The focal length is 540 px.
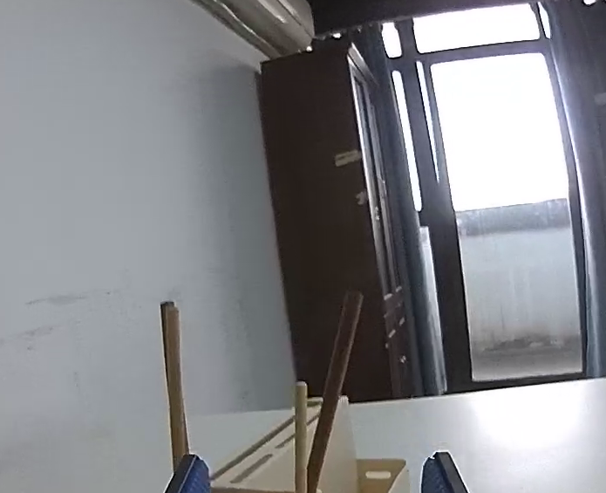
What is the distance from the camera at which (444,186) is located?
10.670ft

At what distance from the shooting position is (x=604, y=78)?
106.30 inches

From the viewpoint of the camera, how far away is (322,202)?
7.686 ft

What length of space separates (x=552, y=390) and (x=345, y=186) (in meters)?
1.611

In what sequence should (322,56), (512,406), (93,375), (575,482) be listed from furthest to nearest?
(322,56)
(93,375)
(512,406)
(575,482)

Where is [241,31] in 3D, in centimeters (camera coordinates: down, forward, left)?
(-100.0, 233.1, 28.4)

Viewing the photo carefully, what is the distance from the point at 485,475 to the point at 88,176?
3.678ft

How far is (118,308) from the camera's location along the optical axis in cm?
129.1

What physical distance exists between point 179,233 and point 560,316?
2497 millimetres

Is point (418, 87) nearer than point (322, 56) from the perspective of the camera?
No

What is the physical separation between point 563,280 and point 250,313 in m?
2.082

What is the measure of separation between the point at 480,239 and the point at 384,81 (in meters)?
1.172

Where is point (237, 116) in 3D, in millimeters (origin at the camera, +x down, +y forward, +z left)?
(-552, 2207, 275)

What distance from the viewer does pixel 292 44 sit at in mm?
2688

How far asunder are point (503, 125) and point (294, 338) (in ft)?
6.235

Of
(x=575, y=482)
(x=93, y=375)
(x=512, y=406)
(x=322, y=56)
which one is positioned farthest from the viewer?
(x=322, y=56)

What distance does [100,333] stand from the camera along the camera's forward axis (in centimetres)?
120.8

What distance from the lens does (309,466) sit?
21.4 cm

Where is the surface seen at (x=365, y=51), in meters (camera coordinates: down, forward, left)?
(-1.289, 3.327, -0.390)

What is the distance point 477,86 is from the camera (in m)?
3.193

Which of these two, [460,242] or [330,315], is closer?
[330,315]

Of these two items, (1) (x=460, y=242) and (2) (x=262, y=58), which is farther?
(1) (x=460, y=242)

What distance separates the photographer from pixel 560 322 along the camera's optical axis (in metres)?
3.071
